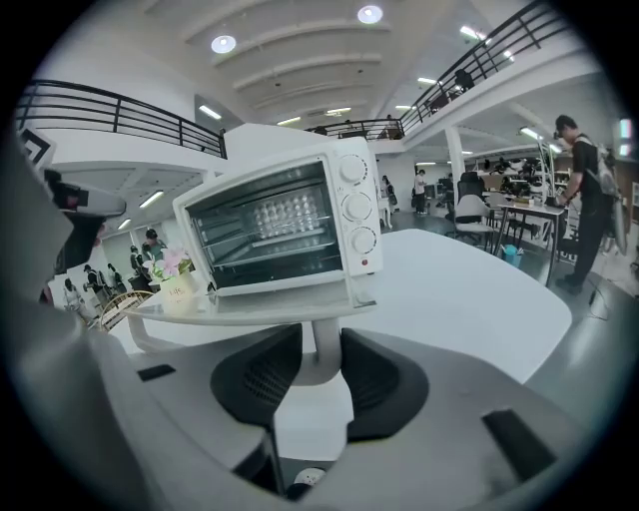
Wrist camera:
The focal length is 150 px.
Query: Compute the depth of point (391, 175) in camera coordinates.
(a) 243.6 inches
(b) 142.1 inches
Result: a
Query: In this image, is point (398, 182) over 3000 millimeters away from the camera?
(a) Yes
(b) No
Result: a
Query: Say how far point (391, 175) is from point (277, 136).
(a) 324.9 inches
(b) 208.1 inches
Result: b
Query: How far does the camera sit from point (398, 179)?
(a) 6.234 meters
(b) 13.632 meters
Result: a
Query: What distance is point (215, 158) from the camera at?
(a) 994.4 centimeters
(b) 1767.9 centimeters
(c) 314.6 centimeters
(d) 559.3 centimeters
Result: c
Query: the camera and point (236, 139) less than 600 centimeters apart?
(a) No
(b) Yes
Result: b
